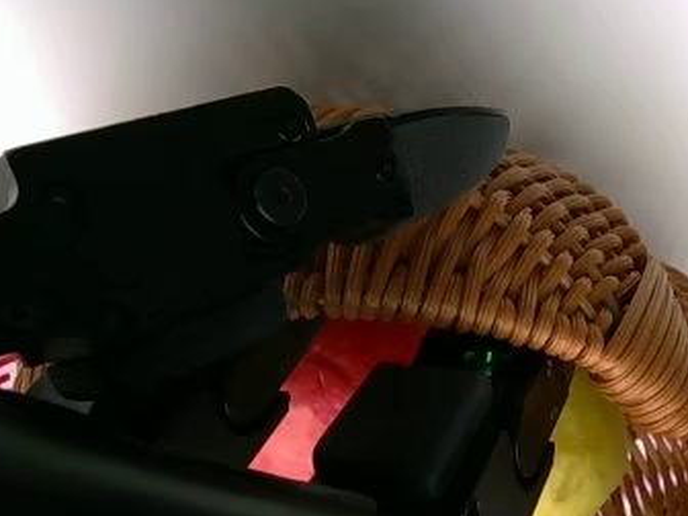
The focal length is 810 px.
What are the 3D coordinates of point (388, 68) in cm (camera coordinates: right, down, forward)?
(1.2, -4.9, 21.4)

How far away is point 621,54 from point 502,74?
1.21 inches

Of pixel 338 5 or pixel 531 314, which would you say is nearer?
pixel 531 314

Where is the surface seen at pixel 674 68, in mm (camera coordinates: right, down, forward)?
(86, -50, 206)

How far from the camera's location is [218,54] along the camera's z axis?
0.214m

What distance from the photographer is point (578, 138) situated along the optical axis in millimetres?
224

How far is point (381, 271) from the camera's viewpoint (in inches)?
5.35

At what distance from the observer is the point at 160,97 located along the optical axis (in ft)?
0.740

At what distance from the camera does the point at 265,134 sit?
8.8cm

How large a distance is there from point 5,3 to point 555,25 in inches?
5.30

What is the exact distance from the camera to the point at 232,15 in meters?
0.206

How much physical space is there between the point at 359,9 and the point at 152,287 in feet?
0.457

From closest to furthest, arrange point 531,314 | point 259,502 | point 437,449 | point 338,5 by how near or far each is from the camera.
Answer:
1. point 259,502
2. point 437,449
3. point 531,314
4. point 338,5

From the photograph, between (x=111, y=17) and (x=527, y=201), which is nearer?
(x=527, y=201)

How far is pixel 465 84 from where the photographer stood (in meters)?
0.215

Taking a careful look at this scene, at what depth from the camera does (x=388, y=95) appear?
0.720 feet

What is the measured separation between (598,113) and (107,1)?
0.129m

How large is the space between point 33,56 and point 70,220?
0.521 feet

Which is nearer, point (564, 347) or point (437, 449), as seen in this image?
point (437, 449)

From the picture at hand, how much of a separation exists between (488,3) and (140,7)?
3.33 inches

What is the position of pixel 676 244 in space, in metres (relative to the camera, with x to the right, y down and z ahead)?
(0.108, -0.005, 0.253)

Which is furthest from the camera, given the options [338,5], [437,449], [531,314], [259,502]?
[338,5]

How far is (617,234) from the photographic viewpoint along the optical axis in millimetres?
154
